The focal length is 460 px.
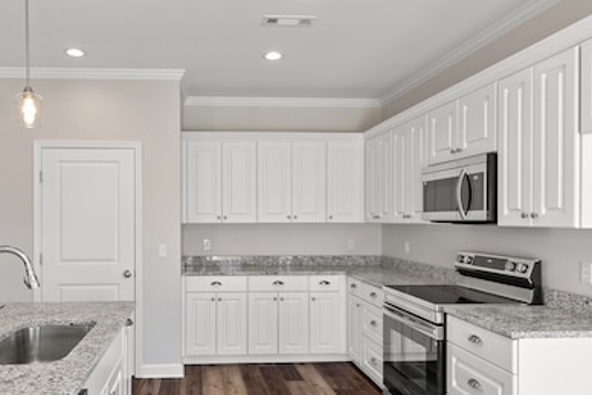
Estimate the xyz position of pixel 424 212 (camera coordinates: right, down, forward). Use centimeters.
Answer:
(96, 13, 377)

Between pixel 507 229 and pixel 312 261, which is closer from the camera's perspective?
pixel 507 229

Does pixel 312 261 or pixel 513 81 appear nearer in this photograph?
pixel 513 81

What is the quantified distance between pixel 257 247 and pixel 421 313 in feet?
7.76

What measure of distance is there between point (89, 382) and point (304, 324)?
3.12 metres

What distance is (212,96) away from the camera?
16.5 feet

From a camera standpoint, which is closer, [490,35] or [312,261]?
[490,35]

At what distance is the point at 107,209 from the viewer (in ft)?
13.1

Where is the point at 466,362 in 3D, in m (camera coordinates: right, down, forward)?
(0.90, 0.90, 2.67)

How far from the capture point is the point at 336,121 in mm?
5407

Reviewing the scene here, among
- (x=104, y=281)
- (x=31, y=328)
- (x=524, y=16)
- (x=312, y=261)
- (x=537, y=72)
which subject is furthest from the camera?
(x=312, y=261)

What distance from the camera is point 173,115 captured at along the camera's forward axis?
13.5ft

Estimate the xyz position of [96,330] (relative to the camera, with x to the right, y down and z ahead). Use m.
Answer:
(-0.94, 0.63, 2.04)

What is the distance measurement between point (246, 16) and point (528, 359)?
2.48 meters

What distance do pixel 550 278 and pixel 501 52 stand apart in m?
1.57

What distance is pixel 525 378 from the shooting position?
2.31 meters

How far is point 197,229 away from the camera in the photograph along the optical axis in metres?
4.93

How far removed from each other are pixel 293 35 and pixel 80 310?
236 cm

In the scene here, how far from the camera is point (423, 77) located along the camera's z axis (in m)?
4.53

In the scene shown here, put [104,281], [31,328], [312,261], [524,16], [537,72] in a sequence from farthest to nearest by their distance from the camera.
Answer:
[312,261]
[104,281]
[524,16]
[537,72]
[31,328]

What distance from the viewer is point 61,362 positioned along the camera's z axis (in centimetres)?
153

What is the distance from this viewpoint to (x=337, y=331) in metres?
4.62

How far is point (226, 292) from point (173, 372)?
882 millimetres
